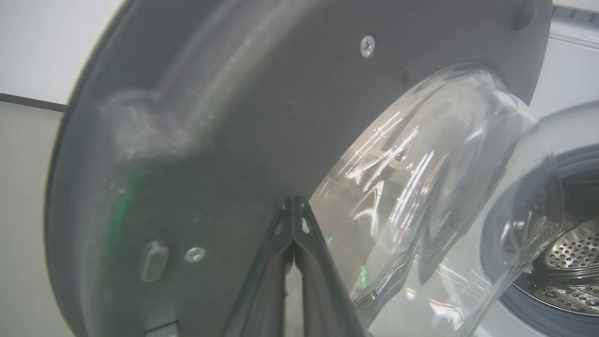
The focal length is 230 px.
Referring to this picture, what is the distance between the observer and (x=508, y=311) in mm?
370

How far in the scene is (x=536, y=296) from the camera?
0.349 metres
